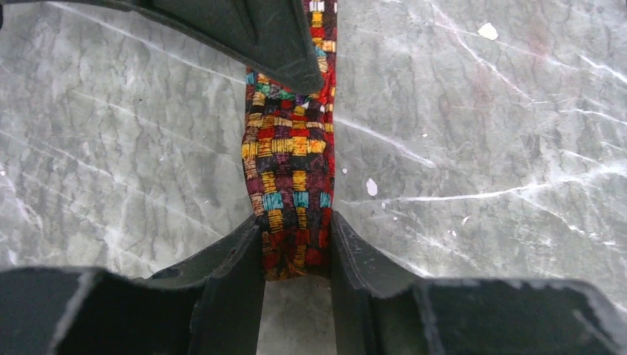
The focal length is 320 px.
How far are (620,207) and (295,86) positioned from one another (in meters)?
0.163

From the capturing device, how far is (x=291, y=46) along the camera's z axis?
139 mm

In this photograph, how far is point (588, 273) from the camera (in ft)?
0.473

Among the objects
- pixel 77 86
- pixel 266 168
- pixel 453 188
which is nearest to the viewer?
pixel 266 168

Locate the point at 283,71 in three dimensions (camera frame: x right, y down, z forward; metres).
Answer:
(-0.013, -0.049, 0.144)

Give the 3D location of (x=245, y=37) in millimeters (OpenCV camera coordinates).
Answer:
(-29, -60, 134)

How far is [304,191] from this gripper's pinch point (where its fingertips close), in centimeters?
2.1

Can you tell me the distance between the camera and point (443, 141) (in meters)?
0.160

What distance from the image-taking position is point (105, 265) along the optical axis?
0.156 metres

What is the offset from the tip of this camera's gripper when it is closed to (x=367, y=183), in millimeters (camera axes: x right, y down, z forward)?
(33, -16, 8)

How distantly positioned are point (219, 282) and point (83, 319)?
0.119 ft

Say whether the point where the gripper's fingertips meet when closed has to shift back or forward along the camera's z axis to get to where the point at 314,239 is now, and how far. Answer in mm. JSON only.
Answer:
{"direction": "back", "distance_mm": 18}

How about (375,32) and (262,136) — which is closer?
(262,136)

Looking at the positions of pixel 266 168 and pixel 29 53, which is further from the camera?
pixel 29 53

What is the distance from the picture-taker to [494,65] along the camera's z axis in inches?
6.54

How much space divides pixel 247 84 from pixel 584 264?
0.182 m

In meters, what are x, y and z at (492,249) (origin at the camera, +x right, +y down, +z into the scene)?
(0.084, 0.033, 0.148)

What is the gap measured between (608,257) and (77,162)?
0.871 feet

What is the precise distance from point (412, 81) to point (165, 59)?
136 mm

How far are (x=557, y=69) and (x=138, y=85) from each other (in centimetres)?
22.3

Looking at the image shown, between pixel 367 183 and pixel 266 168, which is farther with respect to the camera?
pixel 367 183

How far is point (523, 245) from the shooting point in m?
0.148

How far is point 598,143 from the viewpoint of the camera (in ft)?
0.510

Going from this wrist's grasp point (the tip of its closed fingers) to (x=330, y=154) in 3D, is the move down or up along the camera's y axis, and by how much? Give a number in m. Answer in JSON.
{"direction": "up", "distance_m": 0.029}

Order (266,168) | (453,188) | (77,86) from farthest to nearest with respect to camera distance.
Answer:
1. (77,86)
2. (453,188)
3. (266,168)

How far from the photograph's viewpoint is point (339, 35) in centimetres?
17.4

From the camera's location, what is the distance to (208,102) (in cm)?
17.0
